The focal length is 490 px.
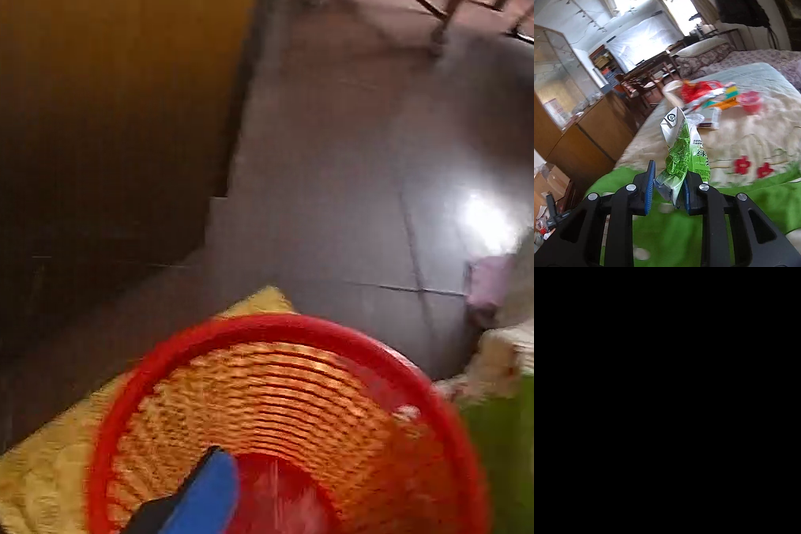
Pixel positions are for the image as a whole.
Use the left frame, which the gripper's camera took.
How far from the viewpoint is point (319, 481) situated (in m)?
0.34

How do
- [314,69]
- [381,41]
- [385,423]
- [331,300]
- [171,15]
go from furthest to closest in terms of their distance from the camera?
[381,41] → [314,69] → [331,300] → [171,15] → [385,423]

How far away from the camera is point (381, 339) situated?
695 millimetres

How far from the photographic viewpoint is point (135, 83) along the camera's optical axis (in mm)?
510

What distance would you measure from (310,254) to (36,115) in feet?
1.52

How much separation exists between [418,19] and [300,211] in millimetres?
1091

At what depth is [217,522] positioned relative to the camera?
97 mm

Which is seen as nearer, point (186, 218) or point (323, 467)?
point (323, 467)

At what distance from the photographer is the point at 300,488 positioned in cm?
34.1

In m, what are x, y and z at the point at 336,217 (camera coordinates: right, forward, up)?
(0.116, 0.824, 0.086)

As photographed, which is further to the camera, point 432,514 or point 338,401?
point 338,401

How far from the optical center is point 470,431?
31.9 centimetres

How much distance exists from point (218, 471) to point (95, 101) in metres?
0.52

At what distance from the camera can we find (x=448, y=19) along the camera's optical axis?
128.0 cm

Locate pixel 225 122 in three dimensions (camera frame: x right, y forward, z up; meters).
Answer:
(-0.055, 0.565, 0.170)

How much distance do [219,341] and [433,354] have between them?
1.686ft

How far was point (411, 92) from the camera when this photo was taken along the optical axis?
1142 millimetres
